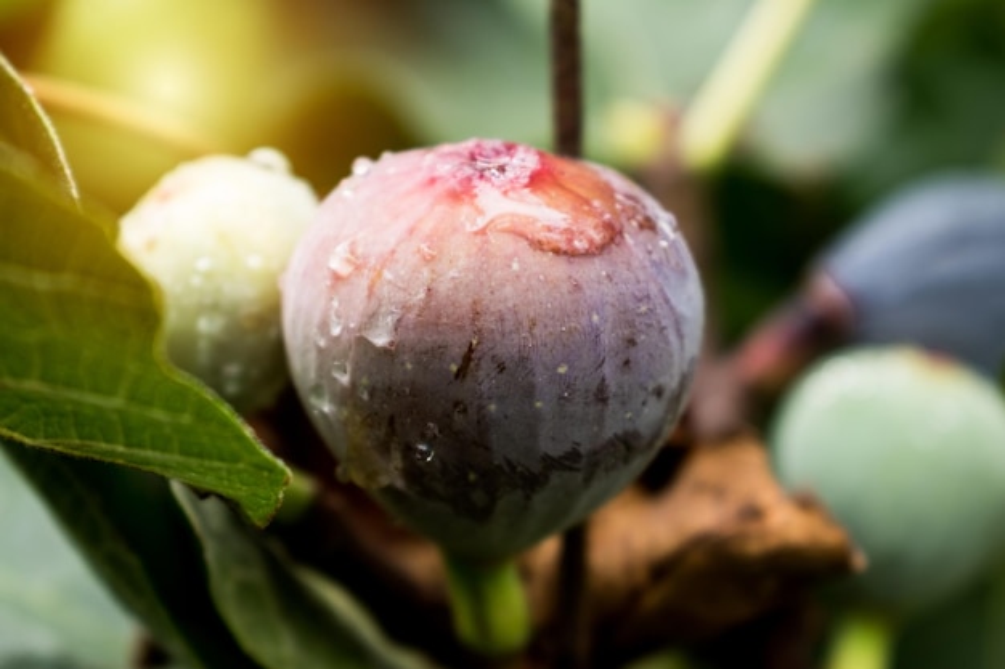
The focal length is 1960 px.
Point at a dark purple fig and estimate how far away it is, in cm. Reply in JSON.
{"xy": [492, 336], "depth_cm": 20.2}
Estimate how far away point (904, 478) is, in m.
0.293
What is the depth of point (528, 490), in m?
0.214
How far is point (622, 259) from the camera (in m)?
0.208
